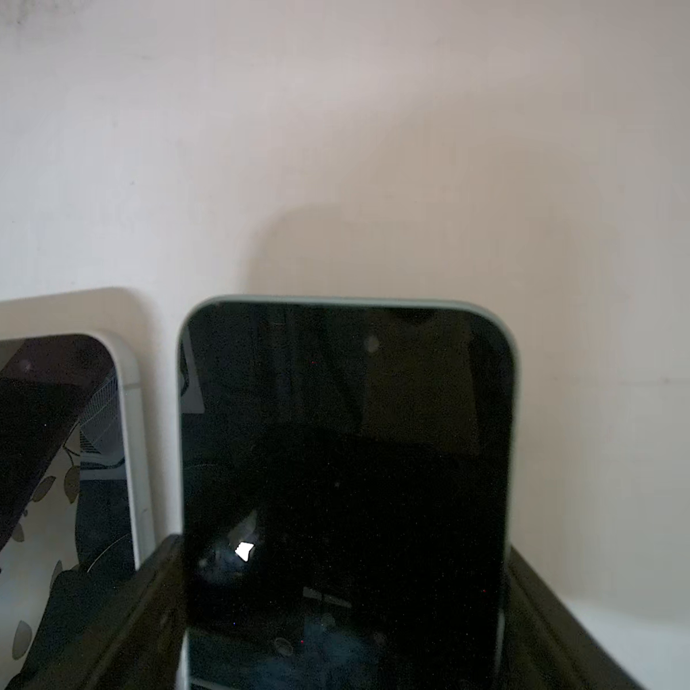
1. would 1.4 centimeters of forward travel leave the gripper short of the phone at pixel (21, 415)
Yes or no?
yes
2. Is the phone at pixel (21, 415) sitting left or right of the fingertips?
left
